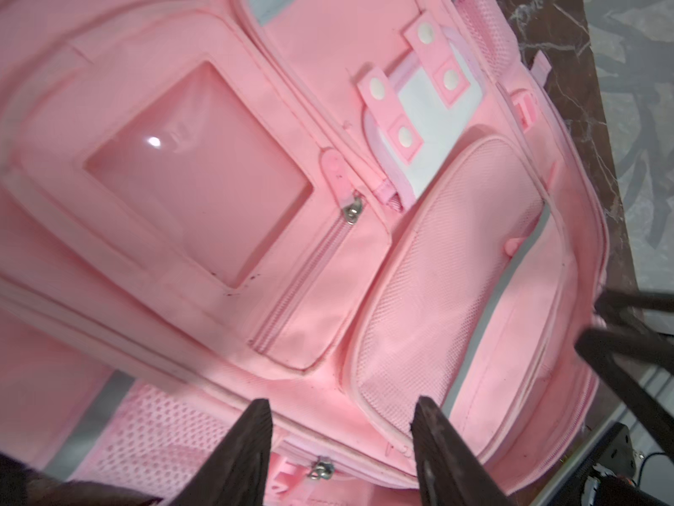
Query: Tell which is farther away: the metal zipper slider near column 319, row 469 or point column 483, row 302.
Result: Point column 483, row 302
